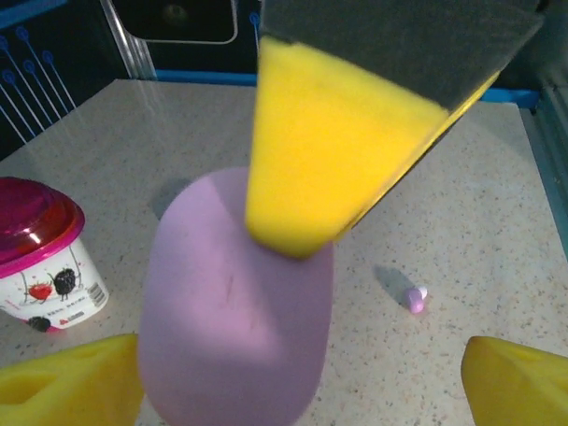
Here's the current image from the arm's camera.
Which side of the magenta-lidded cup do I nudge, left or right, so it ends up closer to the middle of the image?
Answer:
left
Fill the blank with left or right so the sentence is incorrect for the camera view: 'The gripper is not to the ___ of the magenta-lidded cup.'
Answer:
right
